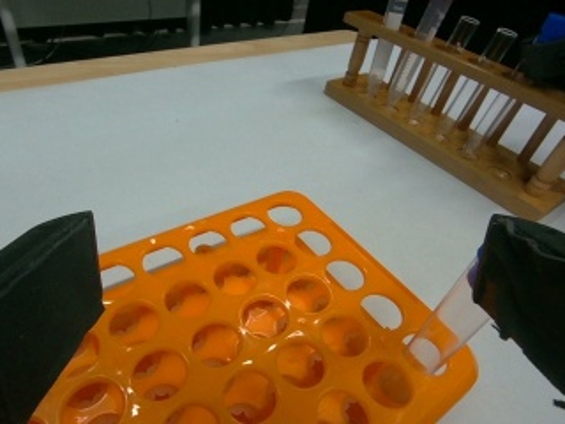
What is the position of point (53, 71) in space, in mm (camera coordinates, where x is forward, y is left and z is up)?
(415, 260, 160)

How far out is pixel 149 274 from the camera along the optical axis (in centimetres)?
15.6

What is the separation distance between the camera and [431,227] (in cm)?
29.2

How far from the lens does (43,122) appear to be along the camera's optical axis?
306 mm

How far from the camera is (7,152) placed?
270mm

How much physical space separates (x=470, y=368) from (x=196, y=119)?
288mm

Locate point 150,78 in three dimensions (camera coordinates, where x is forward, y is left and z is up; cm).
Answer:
(39.7, 14.0, 14.2)

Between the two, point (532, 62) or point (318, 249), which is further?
point (532, 62)

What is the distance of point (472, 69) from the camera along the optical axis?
1.024ft

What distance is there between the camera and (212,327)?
0.148 metres

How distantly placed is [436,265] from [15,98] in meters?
0.378

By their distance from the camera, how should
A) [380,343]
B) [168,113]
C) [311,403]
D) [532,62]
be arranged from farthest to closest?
[168,113] > [532,62] > [380,343] > [311,403]

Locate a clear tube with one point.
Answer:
(451, 318)

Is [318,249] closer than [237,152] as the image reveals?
Yes

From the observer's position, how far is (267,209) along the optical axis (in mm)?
201

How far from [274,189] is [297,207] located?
88mm

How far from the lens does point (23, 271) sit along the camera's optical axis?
0.059 meters

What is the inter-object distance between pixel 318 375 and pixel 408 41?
0.305m
